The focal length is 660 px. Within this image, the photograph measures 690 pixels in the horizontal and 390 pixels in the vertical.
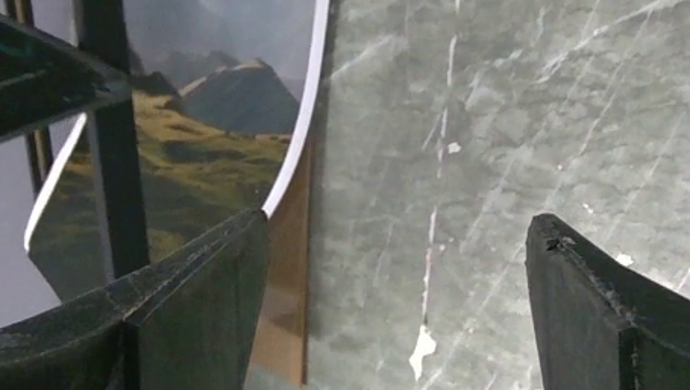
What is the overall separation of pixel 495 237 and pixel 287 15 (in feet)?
0.698

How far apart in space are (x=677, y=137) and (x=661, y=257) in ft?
0.186

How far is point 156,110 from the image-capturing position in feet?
1.961

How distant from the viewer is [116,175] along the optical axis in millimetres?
360

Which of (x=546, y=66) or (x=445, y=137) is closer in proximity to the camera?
(x=546, y=66)

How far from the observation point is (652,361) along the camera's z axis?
0.067 m

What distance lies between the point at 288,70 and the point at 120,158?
0.476 ft

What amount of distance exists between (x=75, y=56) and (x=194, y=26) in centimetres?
22.1

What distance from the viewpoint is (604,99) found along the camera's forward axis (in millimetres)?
301

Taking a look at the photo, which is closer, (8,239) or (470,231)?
(470,231)

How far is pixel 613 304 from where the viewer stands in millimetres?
85

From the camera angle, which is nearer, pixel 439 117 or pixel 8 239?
pixel 439 117

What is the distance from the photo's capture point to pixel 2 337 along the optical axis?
0.083 metres

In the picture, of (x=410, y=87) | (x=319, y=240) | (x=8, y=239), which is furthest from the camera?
(x=8, y=239)

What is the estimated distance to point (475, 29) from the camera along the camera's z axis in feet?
1.137

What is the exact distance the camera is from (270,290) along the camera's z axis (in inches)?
20.33

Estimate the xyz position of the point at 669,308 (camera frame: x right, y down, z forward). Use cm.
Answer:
(4.3, 1.5, 8.3)

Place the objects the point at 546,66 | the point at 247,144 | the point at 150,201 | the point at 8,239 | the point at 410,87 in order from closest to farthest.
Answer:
1. the point at 546,66
2. the point at 410,87
3. the point at 247,144
4. the point at 150,201
5. the point at 8,239

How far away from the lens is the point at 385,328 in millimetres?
436

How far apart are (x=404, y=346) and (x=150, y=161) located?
31.5 centimetres

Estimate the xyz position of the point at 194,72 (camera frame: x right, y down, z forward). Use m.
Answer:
(-0.120, -0.101, 0.545)

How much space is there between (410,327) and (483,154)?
0.418 ft

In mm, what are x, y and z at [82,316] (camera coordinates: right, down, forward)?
(-34, 16, 92)
